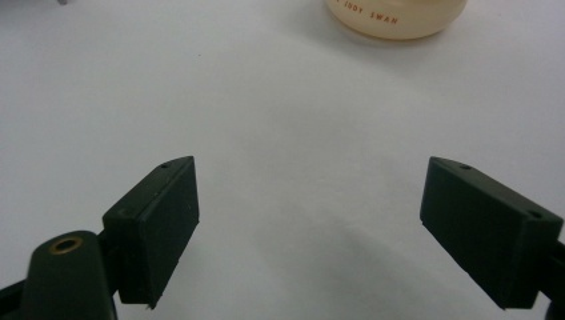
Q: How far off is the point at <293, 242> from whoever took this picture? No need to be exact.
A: about 5 inches
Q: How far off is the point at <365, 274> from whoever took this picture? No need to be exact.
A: about 5 inches
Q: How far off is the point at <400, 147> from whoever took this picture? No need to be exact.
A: about 6 inches
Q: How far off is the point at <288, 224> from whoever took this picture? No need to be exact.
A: about 5 inches
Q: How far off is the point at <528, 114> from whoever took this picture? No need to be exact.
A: about 7 inches
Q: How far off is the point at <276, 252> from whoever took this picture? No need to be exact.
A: about 5 inches
